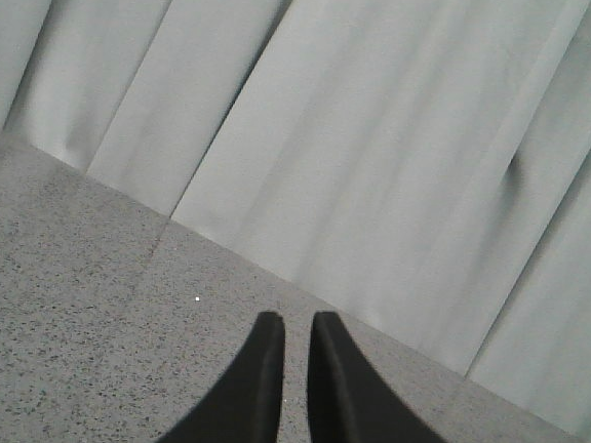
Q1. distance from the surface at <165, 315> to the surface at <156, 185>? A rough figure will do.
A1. Best guess: 28 centimeters.

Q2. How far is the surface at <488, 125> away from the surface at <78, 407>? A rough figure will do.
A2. Straight line: 54 centimeters.

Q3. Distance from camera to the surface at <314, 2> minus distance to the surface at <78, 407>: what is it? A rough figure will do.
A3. Just about 33 centimeters.

